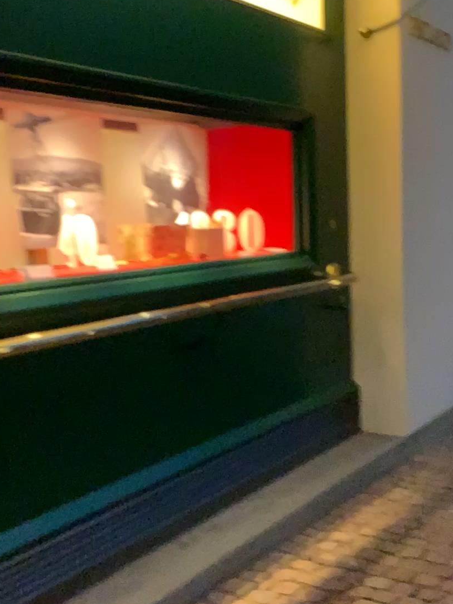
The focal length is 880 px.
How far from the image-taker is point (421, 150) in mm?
4911

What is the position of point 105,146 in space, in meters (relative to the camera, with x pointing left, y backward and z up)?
(0.54, -4.00, 0.69)

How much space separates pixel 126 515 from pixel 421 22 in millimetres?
3146

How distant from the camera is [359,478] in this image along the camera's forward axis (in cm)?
441

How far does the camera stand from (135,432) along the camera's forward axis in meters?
3.32

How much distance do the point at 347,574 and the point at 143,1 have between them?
7.50 ft

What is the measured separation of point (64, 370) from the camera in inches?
118

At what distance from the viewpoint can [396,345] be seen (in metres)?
4.85

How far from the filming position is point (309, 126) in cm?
449

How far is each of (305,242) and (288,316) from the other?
47cm

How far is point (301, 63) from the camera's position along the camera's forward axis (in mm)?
4517

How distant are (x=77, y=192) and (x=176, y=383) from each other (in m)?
0.95

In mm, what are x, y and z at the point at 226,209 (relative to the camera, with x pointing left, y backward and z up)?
(-1, -4647, 486)

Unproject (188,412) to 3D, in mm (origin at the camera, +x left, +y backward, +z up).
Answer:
(152, -3620, -452)

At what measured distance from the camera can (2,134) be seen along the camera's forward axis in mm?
3466

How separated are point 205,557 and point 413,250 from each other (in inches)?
89.7

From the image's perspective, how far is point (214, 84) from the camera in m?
3.71
